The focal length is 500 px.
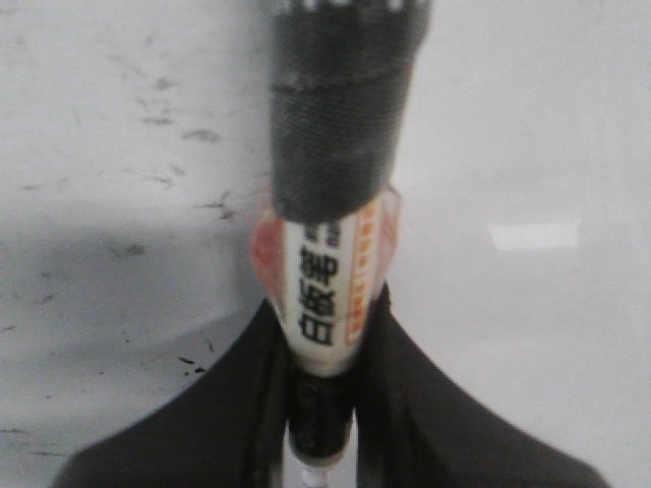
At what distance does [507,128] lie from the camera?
100 millimetres

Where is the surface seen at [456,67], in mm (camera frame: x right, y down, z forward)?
(24, -28, 92)

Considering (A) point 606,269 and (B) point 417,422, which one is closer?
(B) point 417,422

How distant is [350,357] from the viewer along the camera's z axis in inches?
3.89

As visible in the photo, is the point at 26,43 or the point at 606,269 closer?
the point at 26,43

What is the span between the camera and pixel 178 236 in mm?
110

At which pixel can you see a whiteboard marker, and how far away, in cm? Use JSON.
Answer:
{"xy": [328, 286], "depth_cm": 8.9}

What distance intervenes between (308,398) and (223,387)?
0.095ft

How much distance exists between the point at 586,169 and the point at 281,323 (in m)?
0.072

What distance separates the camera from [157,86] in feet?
0.300

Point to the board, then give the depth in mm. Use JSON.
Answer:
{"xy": [530, 122], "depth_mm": 99}

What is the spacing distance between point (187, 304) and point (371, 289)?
1.99 inches

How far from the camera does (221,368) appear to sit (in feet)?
0.281

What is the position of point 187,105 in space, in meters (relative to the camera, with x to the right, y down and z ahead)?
(-0.026, -0.022, 0.094)

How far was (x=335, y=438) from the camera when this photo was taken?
0.361 feet

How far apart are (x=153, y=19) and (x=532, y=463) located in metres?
0.087

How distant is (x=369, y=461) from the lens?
0.287 ft

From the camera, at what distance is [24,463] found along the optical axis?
158 mm
